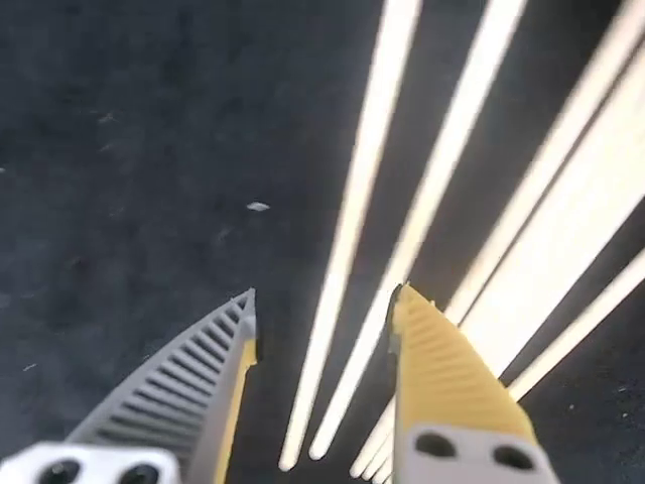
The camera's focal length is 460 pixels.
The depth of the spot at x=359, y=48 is 11.1 centimeters.
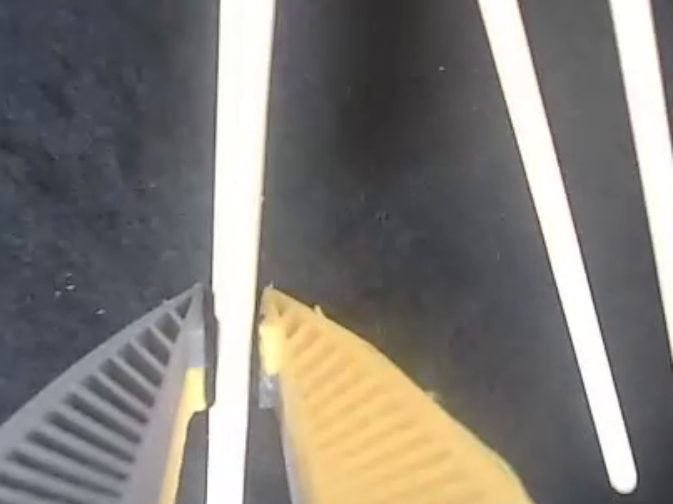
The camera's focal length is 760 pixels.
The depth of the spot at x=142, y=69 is 13.2 centimeters.
